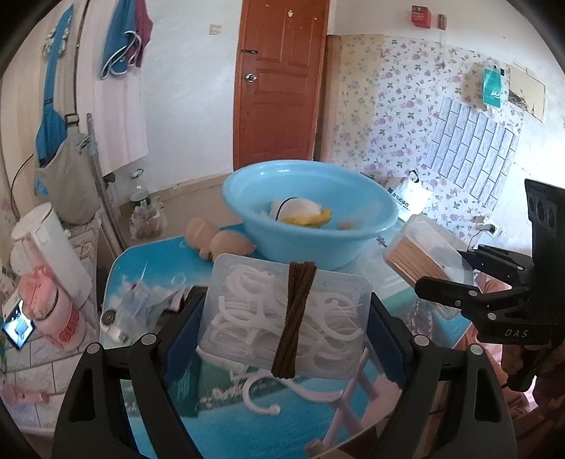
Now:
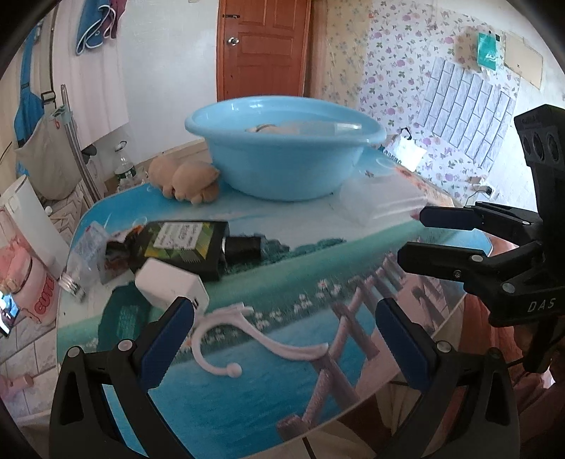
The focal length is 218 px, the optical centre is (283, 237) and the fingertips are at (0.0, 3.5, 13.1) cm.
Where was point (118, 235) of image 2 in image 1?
[170, 301]
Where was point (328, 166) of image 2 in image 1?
[348, 248]
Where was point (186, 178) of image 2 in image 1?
[226, 249]
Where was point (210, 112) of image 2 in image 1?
[243, 180]
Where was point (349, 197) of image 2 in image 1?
[364, 268]
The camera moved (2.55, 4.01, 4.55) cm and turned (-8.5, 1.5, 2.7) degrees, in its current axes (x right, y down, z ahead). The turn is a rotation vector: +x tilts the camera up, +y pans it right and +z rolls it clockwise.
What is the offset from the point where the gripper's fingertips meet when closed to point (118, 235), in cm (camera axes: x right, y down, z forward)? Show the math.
Same point in image 1: (170, 301)
Lens distortion: too large to triangulate
Depth ≈ 13.8 cm
Right of the camera ≈ -13.2 cm
Down from the camera ≈ -0.2 cm
From the fingertips = (right, down, depth) - fingertips = (-13.2, -0.2, 13.8) - (0.0, 3.5, 13.1) = (-13.2, -3.7, 0.7) cm
Between the fingers? no
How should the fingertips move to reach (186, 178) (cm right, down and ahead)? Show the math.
Same point in image 1: (226, 249)
Lens distortion: too large to triangulate
Depth ≈ 20.9 cm
Right of the camera ≈ -10.2 cm
Down from the camera ≈ -6.3 cm
From the fingertips = (right, down, depth) - fingertips = (-10.2, -6.3, 20.9) - (0.0, 3.5, 13.1) = (-10.2, -9.8, 7.8) cm
Between the fingers? no
